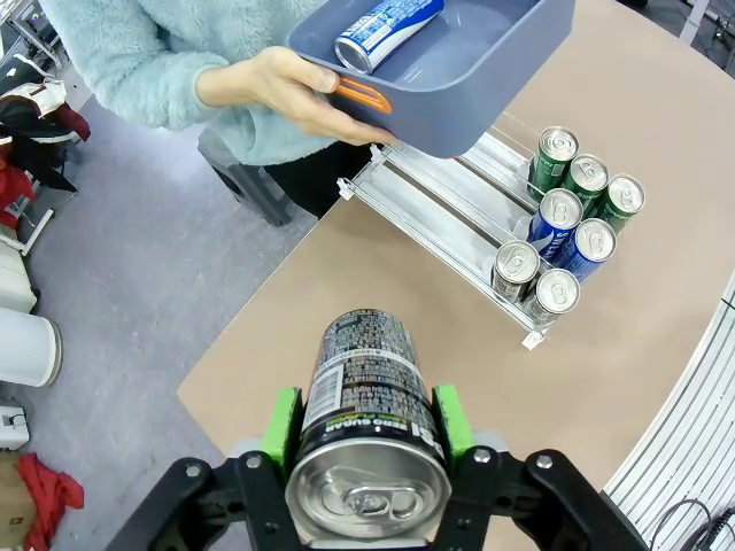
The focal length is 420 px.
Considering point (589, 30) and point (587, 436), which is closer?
point (587, 436)

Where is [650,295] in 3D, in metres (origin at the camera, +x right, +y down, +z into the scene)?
(0.421, 0.025, 0.516)

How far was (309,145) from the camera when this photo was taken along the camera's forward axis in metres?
0.605

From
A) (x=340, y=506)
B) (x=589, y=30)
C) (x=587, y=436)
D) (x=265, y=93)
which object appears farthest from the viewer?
(x=589, y=30)

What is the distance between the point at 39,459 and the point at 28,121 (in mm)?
1874

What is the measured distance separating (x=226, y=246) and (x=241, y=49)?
1.351m

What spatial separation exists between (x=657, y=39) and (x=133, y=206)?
2.250 metres

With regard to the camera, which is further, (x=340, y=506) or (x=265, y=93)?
(x=265, y=93)

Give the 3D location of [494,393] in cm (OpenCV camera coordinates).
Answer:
(17.3, 15.7, 53.5)

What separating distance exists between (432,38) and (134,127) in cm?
230.0

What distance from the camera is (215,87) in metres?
0.387

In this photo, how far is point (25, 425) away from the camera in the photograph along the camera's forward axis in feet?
5.530

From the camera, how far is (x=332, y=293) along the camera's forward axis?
0.619 metres

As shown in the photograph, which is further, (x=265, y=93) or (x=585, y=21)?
(x=585, y=21)

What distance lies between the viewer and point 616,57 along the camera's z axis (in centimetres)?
61.7

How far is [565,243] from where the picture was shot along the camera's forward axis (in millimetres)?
472

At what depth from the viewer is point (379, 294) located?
23.76 inches

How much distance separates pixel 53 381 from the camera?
5.727 feet

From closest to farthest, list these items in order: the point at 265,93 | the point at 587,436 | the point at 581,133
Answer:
the point at 265,93 < the point at 587,436 < the point at 581,133

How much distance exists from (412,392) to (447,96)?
0.238 metres

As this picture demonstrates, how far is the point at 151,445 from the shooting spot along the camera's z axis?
153.9cm

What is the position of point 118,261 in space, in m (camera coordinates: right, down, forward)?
(-1.264, -0.089, 1.832)

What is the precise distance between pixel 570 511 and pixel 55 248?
2.718 m
